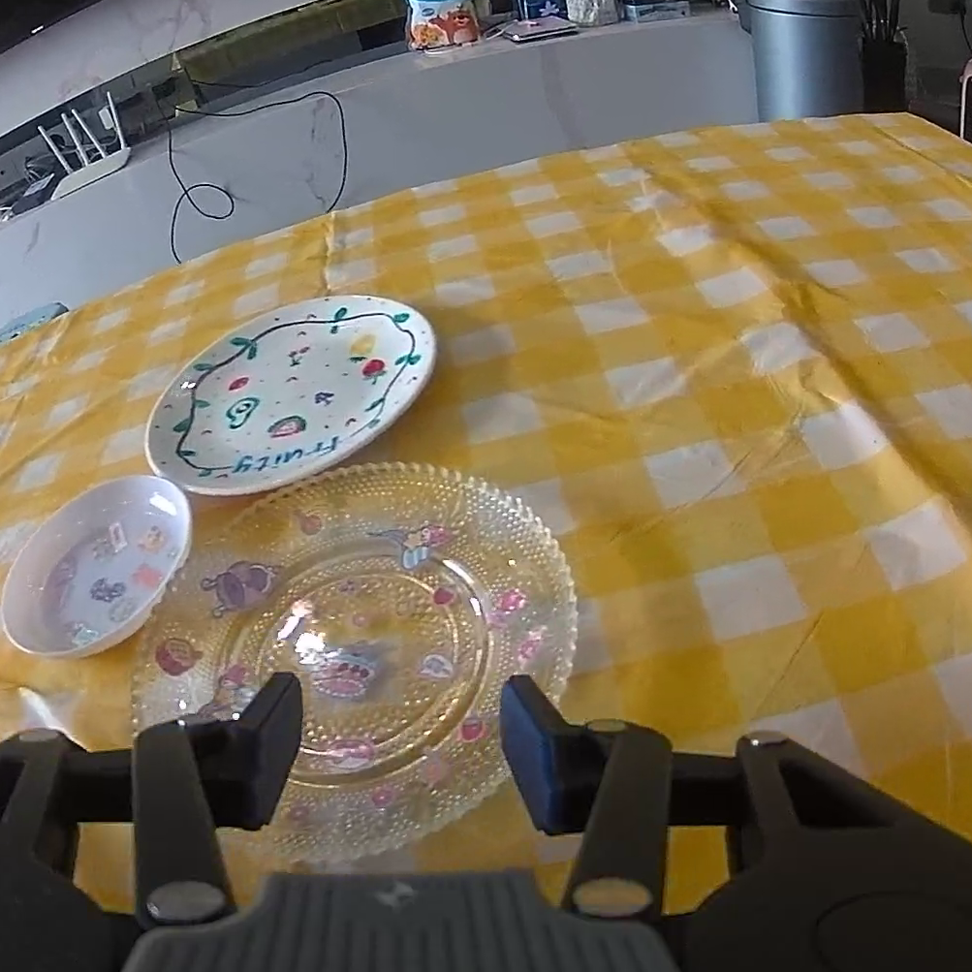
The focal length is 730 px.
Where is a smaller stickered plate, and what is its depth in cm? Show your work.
Location: (292, 391)
Endpoints: (150, 463), (429, 323)
Apparent size = √((429 - 150)² + (463 - 323)²) = 312 px
True size ≈ 15.1 cm
Distance from the camera = focal length × true size / apparent size = 730 × 15.1 / 312 = 35.3 cm
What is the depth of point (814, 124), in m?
0.466
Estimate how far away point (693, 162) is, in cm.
44.9
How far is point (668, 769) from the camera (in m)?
0.081
